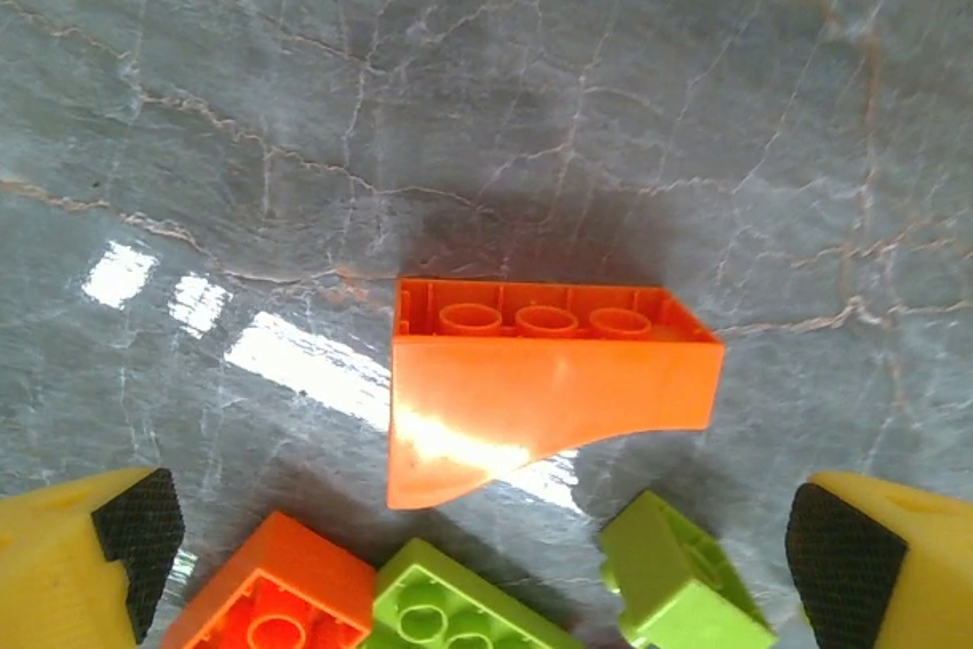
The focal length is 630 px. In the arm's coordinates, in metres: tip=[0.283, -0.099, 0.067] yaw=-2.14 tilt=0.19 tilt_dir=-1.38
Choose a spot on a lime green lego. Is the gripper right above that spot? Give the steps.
Lime green lego: at (681, 589)
Going straight down, the gripper lands at: (465, 407)
Error right in the picture ≈ 0.047 m
Error up in the picture ≈ -0.052 m
Picture right, in the arm's axes = (cos(yaw), sin(yaw)) = (cos(-2.14), sin(-2.14)) = (-0.539, -0.842)
Picture up, in the arm's axes = (-sin(yaw), cos(yaw)) = (0.842, -0.539)
Move = error right × picture right + error up × picture up = 0.047 × (-0.539, -0.842) + (-0.052) × (0.842, -0.539) = (-0.069, -0.012) m
New position = tip + move = (0.283, -0.099) + (-0.069, -0.012) = (0.214, -0.111) m
Length of the move = √((-0.069)² + (-0.012)²) = 0.070 m
Lined up (within 0.02 m)? 0.070 ≥ 0.02, so no
